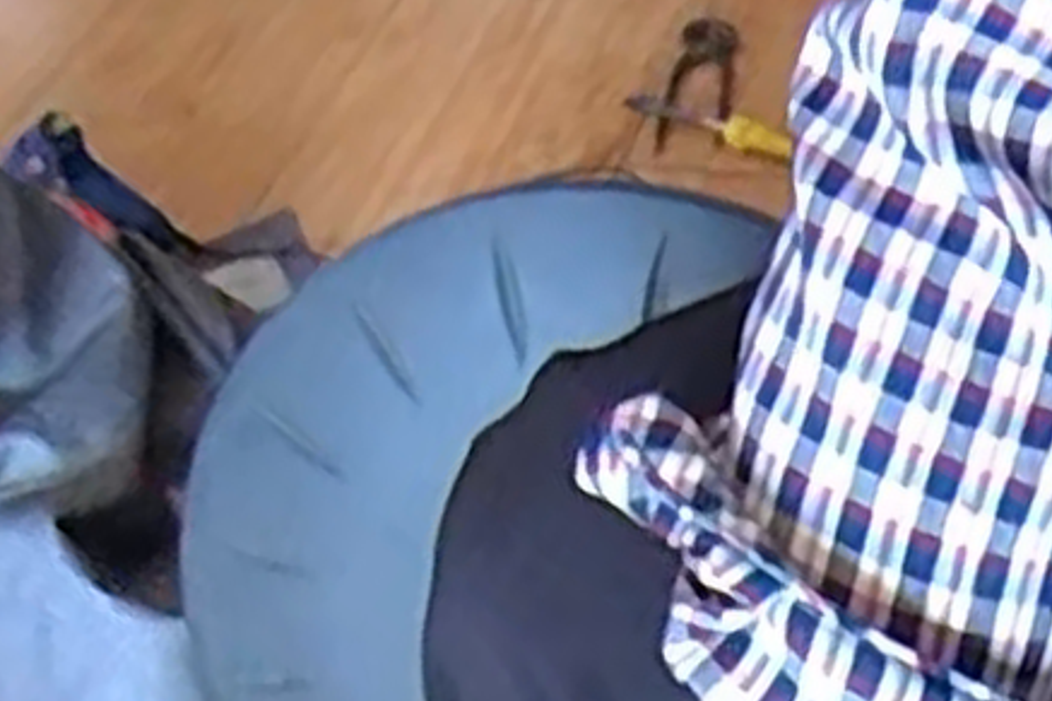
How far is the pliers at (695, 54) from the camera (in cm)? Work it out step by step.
Opposite edges: (694, 18), (662, 150)
Actual size across the view ≈ 11.4 cm
Apparent size = √((694 − 662)² + (150 − 18)²) = 136 px
Focal length ≈ 1620 px
Depth = focal length × actual size ÷ apparent size = 1620 × 11.4 ÷ 136 = 135.8 cm
